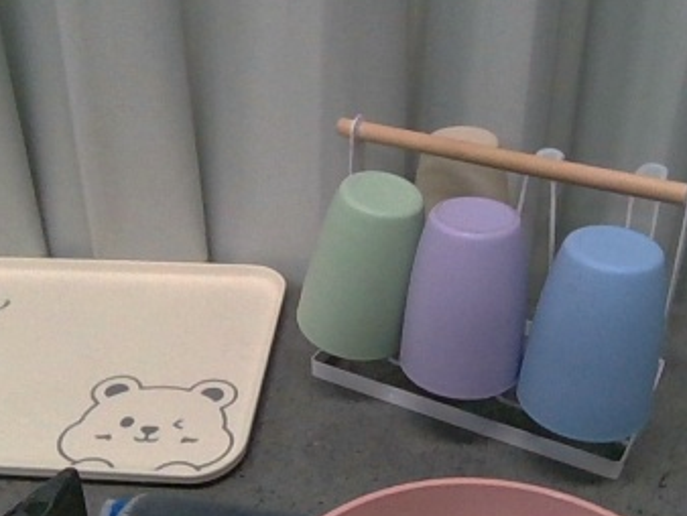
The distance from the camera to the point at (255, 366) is 60 centimeters.
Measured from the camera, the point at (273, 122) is 66 centimeters away.
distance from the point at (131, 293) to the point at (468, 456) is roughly 34 centimeters
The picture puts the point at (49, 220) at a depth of 74 centimeters.
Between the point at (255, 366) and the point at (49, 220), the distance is 27 centimeters.
